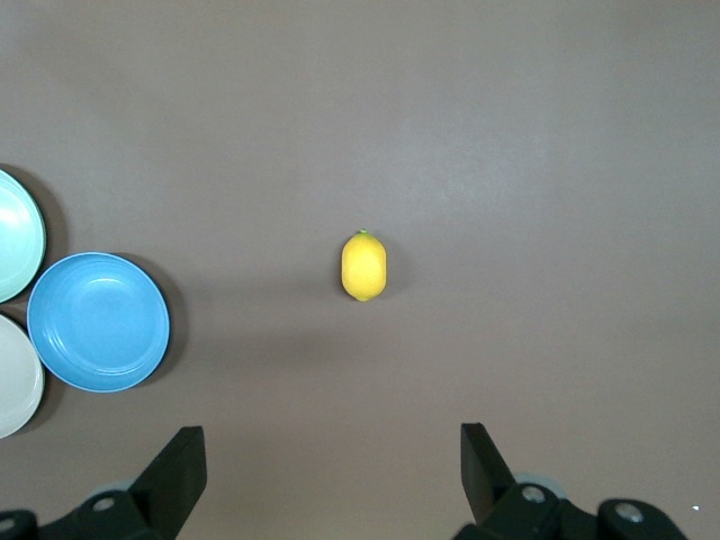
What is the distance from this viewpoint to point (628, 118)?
1.875 ft

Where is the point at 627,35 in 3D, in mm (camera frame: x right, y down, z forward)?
(343, -307, 559)

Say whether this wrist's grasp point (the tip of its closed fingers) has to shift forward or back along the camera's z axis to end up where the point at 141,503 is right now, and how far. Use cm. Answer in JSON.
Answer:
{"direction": "back", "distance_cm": 5.4}

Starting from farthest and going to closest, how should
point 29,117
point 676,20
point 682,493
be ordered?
point 682,493 > point 29,117 > point 676,20

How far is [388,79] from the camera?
0.574m

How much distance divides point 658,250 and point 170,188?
2.221ft

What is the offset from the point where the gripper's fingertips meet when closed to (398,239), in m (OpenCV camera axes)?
(0.060, -0.105, 0.437)

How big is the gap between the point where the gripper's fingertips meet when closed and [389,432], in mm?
504

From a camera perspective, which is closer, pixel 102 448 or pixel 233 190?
pixel 233 190

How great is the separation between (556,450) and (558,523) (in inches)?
24.35

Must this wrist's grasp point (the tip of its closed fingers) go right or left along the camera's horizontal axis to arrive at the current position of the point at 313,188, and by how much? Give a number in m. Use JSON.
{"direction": "left", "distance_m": 0.057}

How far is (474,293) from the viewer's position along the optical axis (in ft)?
1.988

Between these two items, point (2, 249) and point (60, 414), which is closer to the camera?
point (2, 249)

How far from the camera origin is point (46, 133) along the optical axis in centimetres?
59.4

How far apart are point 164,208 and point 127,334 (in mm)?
188

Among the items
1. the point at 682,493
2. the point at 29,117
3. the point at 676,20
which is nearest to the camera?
the point at 676,20

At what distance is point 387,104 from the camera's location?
0.578 meters

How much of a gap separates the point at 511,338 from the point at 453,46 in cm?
40.1

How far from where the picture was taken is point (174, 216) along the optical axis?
60.4 centimetres

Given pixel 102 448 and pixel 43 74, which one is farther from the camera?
pixel 102 448

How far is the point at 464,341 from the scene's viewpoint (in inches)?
24.20

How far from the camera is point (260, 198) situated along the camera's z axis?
0.598 meters

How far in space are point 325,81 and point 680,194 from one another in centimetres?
50.0

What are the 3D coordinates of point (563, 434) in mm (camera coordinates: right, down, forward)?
(290, 237, 627)

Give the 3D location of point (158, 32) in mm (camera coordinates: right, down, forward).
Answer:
(-273, -320, 575)

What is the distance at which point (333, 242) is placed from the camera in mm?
603

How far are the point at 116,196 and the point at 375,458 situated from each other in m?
0.526
